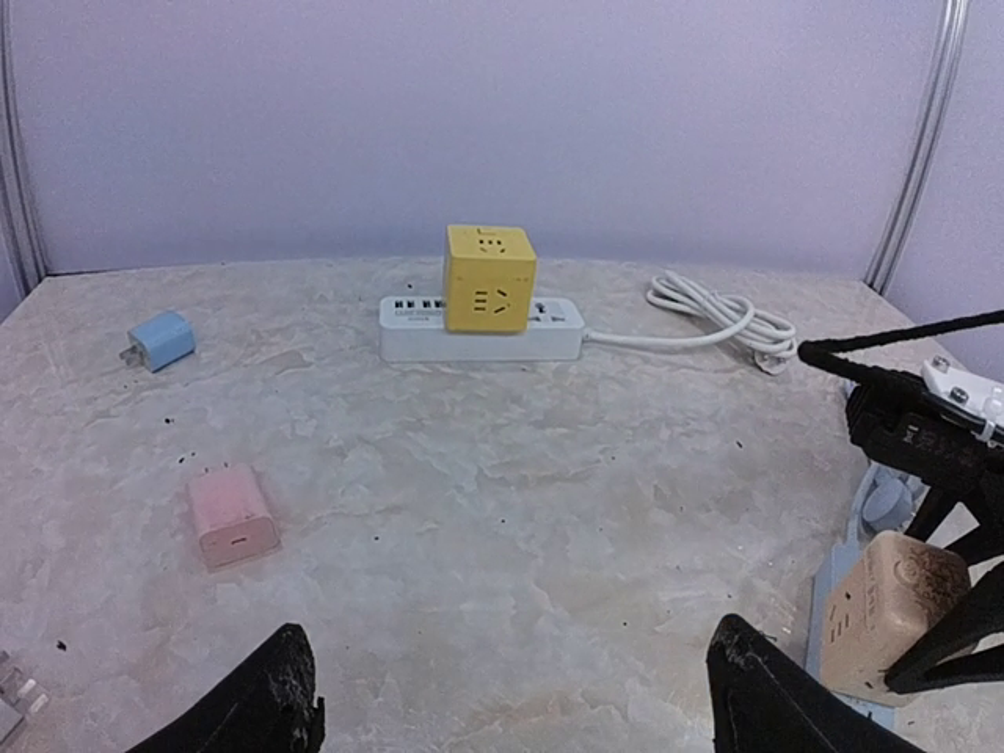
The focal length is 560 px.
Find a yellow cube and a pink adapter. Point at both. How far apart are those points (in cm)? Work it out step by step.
Yellow cube: pixel (490, 270), depth ≈ 37.0 cm
Pink adapter: pixel (236, 526), depth ≈ 24.2 cm
Offset across the image ≈ 18.9 cm
Depth offset = 37.0 - 24.2 = 12.8 cm
Distance = √(offset across the image² + depth offset²) = √(18.9² + 12.8²) = 22.8 cm
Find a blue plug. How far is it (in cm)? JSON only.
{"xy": [162, 341], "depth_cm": 36.3}
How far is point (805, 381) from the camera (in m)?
0.46
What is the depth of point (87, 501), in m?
0.26
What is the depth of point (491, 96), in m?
0.52
